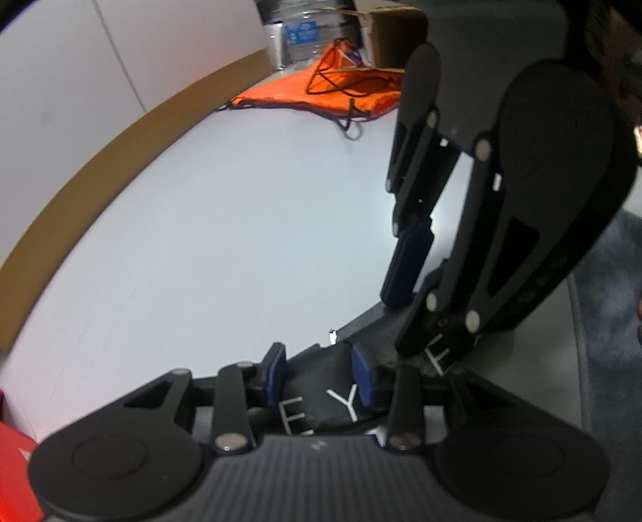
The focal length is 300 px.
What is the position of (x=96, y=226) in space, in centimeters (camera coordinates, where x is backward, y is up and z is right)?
(-41.5, 10.3, -39.9)

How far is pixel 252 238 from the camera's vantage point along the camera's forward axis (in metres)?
0.281

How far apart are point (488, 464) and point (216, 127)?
2.143 ft

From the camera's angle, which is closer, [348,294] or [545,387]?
[545,387]

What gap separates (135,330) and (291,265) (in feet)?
0.543

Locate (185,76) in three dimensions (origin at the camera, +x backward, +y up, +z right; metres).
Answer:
(-0.444, 0.415, -0.269)

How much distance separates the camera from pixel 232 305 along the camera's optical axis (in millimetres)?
237

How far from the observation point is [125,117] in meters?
0.367

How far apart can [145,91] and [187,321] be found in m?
0.449

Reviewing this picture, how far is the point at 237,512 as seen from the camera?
0.039 meters

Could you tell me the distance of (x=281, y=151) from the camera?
15.10 inches

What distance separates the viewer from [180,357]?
21.6 centimetres

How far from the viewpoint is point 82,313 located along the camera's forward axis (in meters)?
0.283

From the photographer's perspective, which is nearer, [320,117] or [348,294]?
[348,294]

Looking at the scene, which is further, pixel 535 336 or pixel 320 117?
pixel 320 117

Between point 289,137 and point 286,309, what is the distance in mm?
304

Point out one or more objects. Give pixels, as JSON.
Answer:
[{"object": "grey towel", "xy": [602, 321]}, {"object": "cardboard box", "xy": [393, 31]}, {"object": "strip", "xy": [321, 395]}, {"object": "orange drawstring bag", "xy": [321, 88]}]

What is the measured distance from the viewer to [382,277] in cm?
22.0
